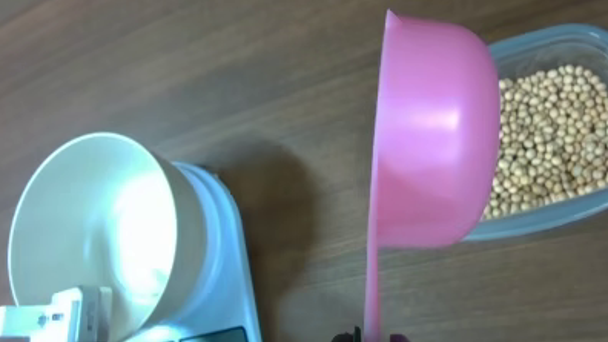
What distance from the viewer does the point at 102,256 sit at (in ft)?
1.55

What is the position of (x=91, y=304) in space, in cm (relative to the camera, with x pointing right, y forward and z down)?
(-14.6, 36.6, 9.3)

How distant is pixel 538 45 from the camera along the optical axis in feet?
0.98

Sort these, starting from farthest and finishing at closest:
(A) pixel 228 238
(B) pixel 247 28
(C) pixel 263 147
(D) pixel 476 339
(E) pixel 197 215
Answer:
(B) pixel 247 28, (C) pixel 263 147, (A) pixel 228 238, (E) pixel 197 215, (D) pixel 476 339

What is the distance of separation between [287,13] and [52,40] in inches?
12.34

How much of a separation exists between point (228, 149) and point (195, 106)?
2.44 inches

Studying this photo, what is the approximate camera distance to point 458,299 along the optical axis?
0.36m

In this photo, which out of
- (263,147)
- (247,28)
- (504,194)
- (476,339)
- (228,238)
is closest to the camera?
(504,194)

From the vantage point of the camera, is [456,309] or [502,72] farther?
[456,309]

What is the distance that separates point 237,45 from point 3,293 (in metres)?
0.38

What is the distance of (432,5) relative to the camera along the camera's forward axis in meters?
0.41

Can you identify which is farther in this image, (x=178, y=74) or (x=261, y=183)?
(x=178, y=74)

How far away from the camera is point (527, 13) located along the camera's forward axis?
375 mm

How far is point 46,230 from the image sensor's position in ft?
1.48

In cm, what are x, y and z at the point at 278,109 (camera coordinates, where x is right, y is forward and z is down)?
(-2.1, 46.6, -5.6)

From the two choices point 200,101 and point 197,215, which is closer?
point 197,215

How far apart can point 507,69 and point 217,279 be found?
0.28 meters

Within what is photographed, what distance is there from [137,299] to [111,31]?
306mm

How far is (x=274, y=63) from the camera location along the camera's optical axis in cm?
47.8

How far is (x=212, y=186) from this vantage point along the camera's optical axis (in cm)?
45.2

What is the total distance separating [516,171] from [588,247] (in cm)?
8.3

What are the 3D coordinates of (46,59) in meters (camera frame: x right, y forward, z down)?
(-0.297, 0.627, -0.131)

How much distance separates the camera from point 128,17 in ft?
1.89
